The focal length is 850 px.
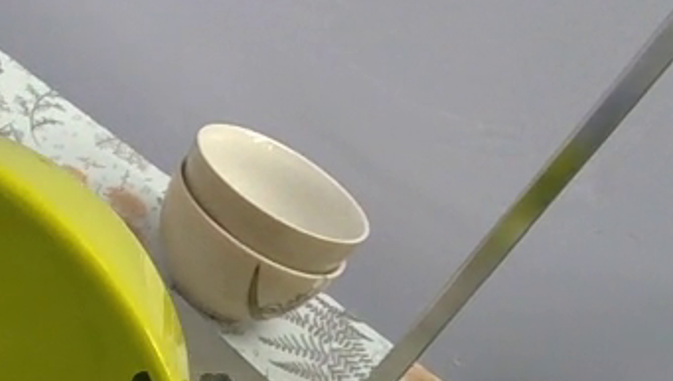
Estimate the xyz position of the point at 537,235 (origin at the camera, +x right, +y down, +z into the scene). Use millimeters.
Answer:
(144, 35, 654)

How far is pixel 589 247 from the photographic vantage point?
2.134ft

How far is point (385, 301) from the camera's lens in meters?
0.686

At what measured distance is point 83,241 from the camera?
0.368ft

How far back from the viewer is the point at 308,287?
47.8cm

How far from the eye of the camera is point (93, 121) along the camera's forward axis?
62.0 cm

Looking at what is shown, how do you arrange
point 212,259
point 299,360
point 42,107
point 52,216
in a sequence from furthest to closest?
point 42,107 → point 299,360 → point 212,259 → point 52,216

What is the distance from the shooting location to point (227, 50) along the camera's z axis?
2.153 ft

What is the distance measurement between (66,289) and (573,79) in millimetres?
517

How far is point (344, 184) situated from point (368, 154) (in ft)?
0.096

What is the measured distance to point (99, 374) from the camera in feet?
0.521

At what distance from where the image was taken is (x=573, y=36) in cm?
61.4

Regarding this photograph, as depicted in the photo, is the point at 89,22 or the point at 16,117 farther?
the point at 89,22

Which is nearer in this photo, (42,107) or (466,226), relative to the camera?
(42,107)

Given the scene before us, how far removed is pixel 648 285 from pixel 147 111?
1.310 feet

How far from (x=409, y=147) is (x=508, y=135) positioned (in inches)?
2.74

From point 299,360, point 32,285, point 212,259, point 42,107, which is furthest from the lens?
point 42,107

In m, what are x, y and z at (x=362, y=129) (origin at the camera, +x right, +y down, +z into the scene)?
(0.016, -0.044, 0.655)

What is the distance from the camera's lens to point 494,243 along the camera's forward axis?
1.011 ft

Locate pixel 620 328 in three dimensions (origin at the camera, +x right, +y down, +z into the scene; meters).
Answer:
(0.208, 0.105, 0.663)

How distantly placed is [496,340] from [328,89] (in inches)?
9.23

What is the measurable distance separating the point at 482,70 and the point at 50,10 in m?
0.338

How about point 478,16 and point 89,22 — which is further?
point 89,22
